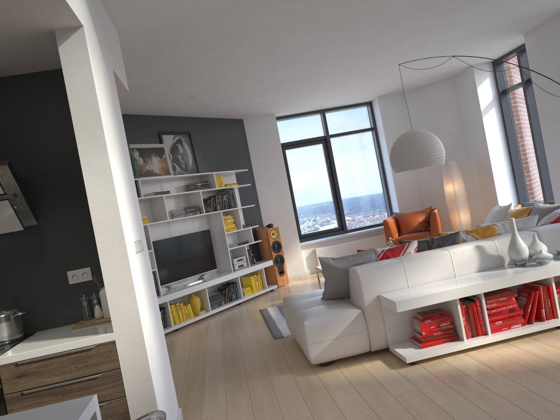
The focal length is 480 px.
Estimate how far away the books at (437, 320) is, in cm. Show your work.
Edges: (411, 320), (452, 319)
Actual span ~ 31.9 cm
Span in pixels = sqrt((452 - 411)**2 + (320 - 319)**2) = 41 px
Distance = focal length * actual span / span in pixels = 480 * 31.9 / 41 = 373.5 cm
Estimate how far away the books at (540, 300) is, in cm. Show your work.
Edges: (528, 282), (533, 322)
Actual span ~ 32.1 cm
Span in pixels = sqrt((533 - 528)**2 + (322 - 282)**2) = 40 px
Distance = focal length * actual span / span in pixels = 480 * 32.1 / 40 = 385.2 cm
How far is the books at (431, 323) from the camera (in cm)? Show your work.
Edges: (411, 324), (452, 321)
Actual span ~ 32.8 cm
Span in pixels = sqrt((452 - 411)**2 + (324 - 321)**2) = 41 px
Distance = focal length * actual span / span in pixels = 480 * 32.8 / 41 = 384.0 cm
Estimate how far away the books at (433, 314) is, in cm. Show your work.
Edges: (417, 317), (447, 312)
Actual span ~ 24.0 cm
Span in pixels = sqrt((447 - 417)**2 + (317 - 312)**2) = 30 px
Distance = focal length * actual span / span in pixels = 480 * 24.0 / 30 = 384.0 cm
